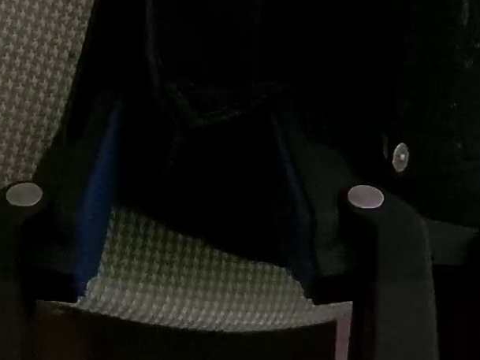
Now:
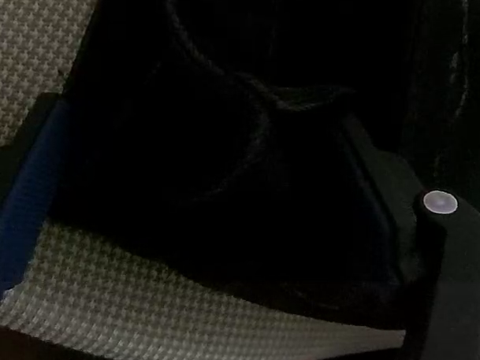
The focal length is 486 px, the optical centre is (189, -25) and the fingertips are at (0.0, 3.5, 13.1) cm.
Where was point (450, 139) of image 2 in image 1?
[469, 82]
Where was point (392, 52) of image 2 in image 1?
out of view
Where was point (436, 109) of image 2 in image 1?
[444, 55]
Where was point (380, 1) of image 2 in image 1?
out of view
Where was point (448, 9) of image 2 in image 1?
out of view
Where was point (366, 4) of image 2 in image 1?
out of view
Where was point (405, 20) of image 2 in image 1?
out of view
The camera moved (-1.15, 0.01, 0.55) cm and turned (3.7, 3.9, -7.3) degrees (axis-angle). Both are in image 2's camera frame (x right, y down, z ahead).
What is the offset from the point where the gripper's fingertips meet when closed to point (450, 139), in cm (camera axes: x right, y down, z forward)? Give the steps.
Match in image 1: (469, 82)
Lens distortion: too large to triangulate
Depth ≈ 16.2 cm
Right of the camera ≈ 10.2 cm
Down from the camera ≈ 6.4 cm
From the fingertips = (right, down, depth) - fingertips = (10.2, 6.4, 16.2) - (0.0, 3.5, 13.1) = (10.2, 2.9, 3.1) cm
Between the fingers? no
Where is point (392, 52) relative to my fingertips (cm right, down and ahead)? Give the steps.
Match in image 1: out of view, so can't triangulate
Depth ≈ 14.5 cm
Right of the camera ≈ 6.5 cm
Down from the camera ≈ 2.5 cm
From the fingertips = (right, down, depth) - fingertips = (6.5, 2.5, 14.5) - (0.0, 3.5, 13.1) = (6.5, -1.0, 1.4) cm
Between the fingers? no
